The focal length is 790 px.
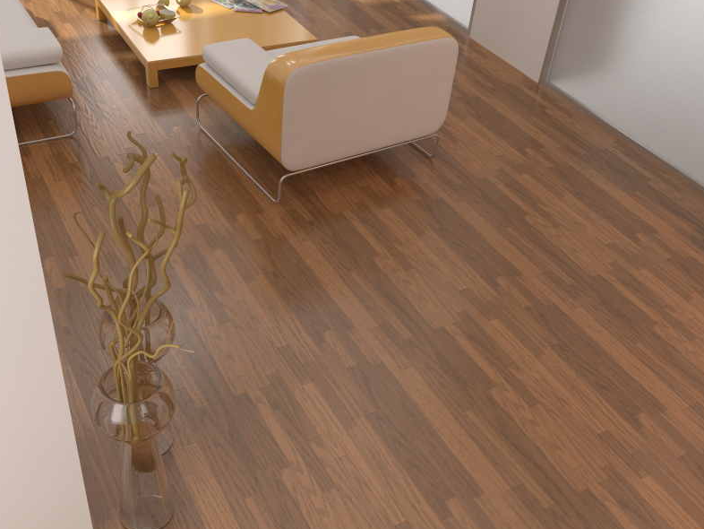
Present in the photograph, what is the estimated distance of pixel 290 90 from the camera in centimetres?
315

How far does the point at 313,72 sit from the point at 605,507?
1920 mm

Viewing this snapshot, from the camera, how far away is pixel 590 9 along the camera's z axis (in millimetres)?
4302

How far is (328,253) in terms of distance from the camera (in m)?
3.27

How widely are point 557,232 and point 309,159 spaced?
1150 mm

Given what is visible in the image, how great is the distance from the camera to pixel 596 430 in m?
2.65

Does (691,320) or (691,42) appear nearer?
(691,320)

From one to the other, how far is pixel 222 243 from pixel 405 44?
1.14m

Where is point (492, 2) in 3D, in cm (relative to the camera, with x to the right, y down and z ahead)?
(87, -162, 495)

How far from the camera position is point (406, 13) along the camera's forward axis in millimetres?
5438

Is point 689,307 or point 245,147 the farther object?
point 245,147

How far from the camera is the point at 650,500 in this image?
245cm

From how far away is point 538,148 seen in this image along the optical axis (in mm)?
4134

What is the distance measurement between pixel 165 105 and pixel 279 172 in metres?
0.84

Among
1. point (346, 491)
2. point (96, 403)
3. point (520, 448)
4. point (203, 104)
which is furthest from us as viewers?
point (203, 104)

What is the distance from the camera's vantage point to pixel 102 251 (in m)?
3.14

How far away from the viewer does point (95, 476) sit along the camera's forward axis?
2326 mm

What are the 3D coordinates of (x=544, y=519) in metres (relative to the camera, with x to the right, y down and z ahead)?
(0.57, 0.76, 2.36)

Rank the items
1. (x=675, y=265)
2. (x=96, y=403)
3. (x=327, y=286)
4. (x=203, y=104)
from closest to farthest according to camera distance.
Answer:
(x=96, y=403) → (x=327, y=286) → (x=675, y=265) → (x=203, y=104)

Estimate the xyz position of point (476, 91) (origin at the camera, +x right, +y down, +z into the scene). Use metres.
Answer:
(0.72, -1.00, 4.60)

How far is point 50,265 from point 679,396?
237cm

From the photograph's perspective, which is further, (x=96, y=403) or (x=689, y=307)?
(x=689, y=307)

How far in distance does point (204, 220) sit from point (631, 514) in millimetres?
2001
